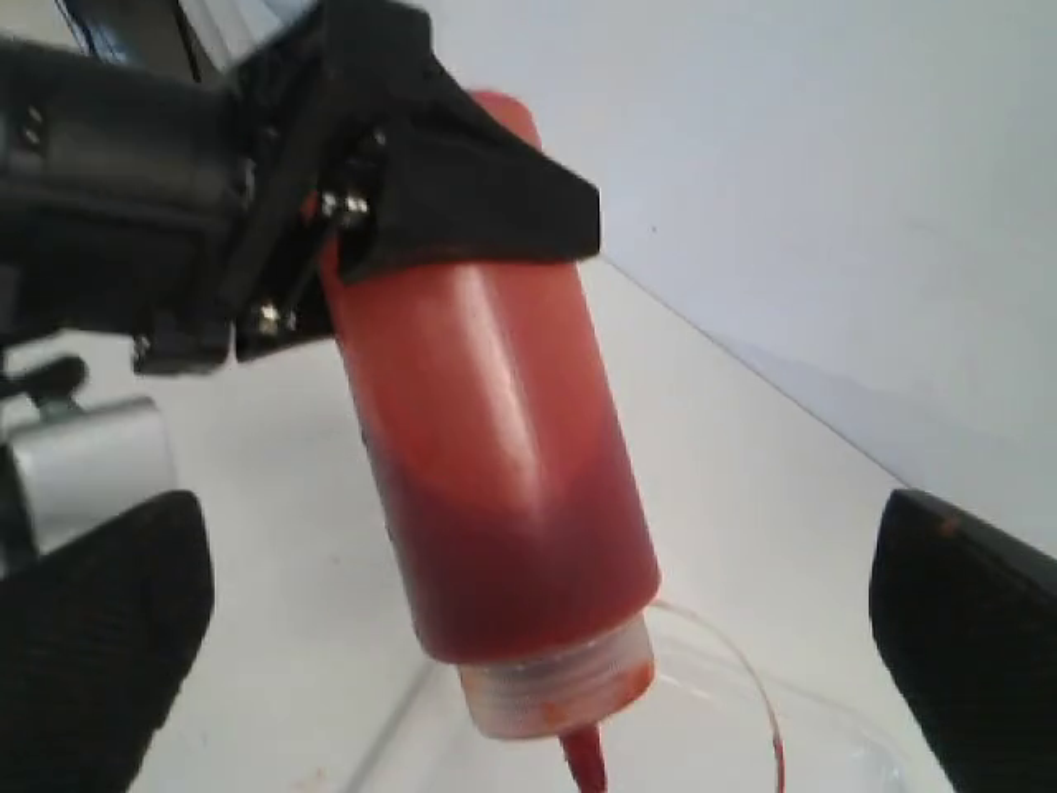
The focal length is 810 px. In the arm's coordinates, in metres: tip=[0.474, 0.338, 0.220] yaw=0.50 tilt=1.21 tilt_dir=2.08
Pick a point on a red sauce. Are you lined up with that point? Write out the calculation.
Red sauce: pixel (521, 580)
Going straight down, the gripper lands at: (537, 741)
Gap right in the picture ≈ -0.003 m
Gap up in the picture ≈ 0.021 m
Picture right, in the arm's axes = (cos(yaw), sin(yaw)) = (cos(0.50), sin(0.50)) = (0.878, 0.479)
Picture up, in the arm's axes = (-sin(yaw), cos(yaw)) = (-0.479, 0.878)
Move = gap right × picture right + gap up × picture up = -0.003 × (0.878, 0.479) + 0.021 × (-0.479, 0.878) = (-0.013, 0.017) m
Goal = tip + move = (0.474, 0.338) + (-0.013, 0.017) = (0.461, 0.355) m
Distance to move = √((-0.013)² + 0.017²) = 0.021 m
Lined up (within 0.02 m)? 0.021 ≥ 0.02, so no
